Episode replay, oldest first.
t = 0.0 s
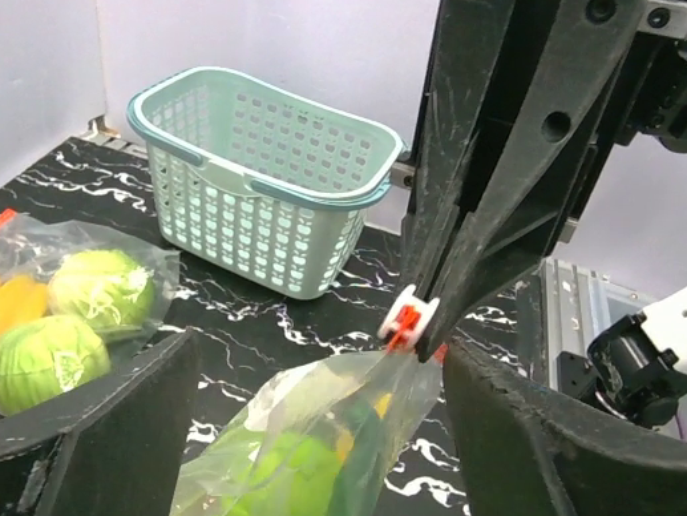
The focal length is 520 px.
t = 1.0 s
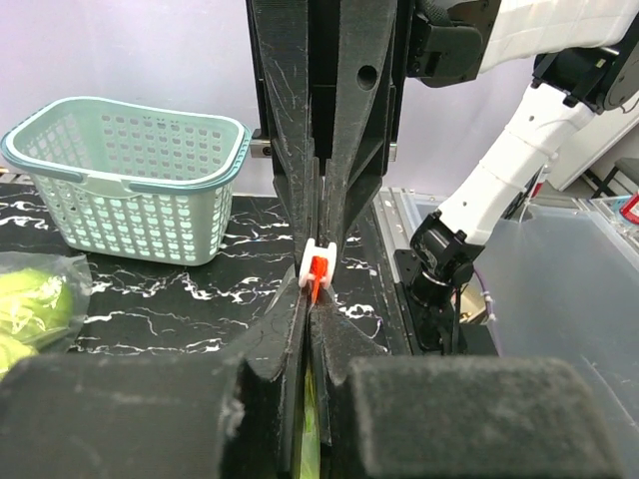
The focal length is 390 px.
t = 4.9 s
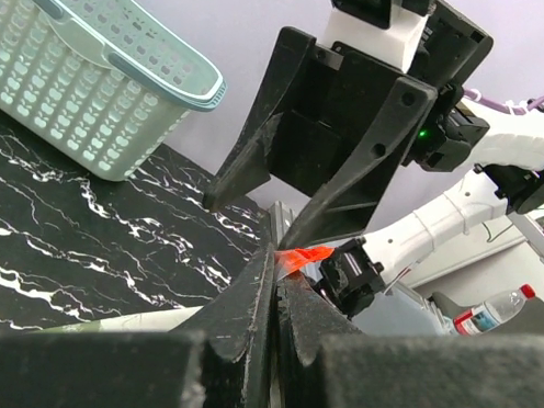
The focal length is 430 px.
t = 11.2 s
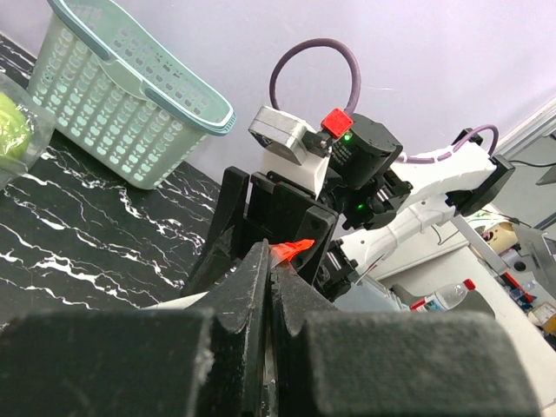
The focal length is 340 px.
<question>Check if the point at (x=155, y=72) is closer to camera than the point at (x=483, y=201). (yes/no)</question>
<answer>no</answer>
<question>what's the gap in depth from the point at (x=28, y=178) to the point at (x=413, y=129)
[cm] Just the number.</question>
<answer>35.6</answer>
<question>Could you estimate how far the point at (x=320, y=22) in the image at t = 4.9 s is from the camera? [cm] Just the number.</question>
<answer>70.5</answer>
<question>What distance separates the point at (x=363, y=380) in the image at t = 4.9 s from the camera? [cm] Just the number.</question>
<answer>3.1</answer>
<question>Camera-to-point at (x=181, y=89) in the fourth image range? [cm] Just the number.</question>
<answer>63.3</answer>
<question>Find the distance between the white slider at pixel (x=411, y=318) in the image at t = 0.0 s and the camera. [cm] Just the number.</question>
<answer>15.5</answer>
